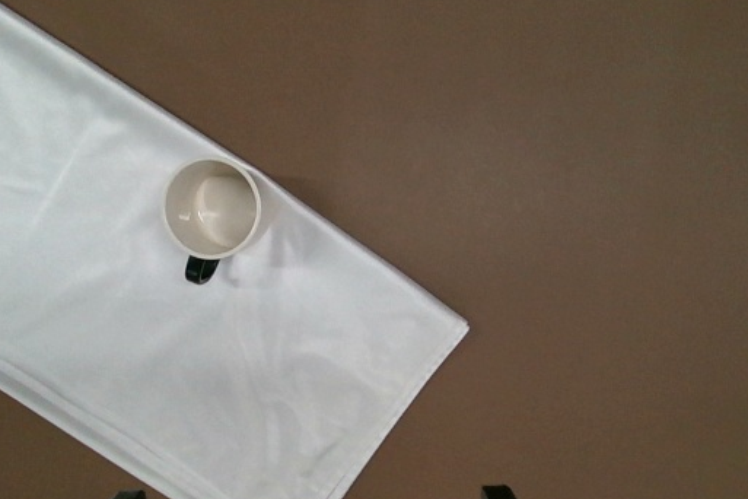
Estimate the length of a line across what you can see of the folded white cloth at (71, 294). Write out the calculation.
Actual size ≈ 35.3 cm
Edge pixels: (7, 393), (182, 124)
Size in pixels = √((182 - 7)² + (393 - 124)²) = 321 px
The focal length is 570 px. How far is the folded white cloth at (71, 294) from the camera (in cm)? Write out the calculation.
Depth = focal length × actual size / size in pixels = 570 × 35.3 / 321 = 62.7 cm
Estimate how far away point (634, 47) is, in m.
0.575
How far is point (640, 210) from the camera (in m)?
0.591
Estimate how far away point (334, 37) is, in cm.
57.9
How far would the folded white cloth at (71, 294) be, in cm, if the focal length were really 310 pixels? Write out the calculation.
Depth = focal length × actual size / size in pixels = 310 × 35.3 / 321 = 34.1 cm
